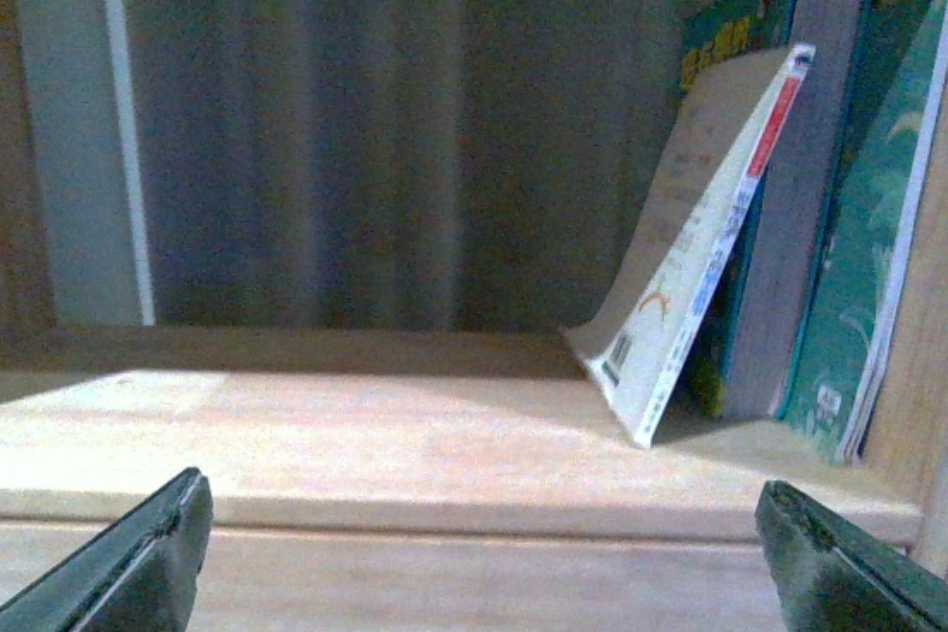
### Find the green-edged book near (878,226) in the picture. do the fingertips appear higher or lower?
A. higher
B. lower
B

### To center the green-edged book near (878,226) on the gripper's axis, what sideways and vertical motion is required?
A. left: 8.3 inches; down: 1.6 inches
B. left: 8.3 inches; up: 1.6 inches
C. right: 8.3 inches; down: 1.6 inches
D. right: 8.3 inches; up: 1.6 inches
C

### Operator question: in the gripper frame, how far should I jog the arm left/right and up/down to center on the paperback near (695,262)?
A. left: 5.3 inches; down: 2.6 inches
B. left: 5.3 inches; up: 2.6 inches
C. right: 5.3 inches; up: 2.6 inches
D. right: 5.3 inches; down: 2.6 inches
D

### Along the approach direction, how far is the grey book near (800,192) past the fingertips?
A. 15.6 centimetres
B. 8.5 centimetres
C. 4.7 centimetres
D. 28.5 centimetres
D

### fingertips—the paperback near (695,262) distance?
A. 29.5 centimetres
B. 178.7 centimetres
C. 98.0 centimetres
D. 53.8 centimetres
A

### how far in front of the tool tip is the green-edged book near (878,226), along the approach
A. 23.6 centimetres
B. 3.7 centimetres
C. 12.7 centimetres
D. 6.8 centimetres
A

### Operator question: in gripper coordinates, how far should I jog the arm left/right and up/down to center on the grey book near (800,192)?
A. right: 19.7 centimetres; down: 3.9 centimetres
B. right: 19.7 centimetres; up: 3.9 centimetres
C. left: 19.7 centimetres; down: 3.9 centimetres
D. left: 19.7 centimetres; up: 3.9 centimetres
A

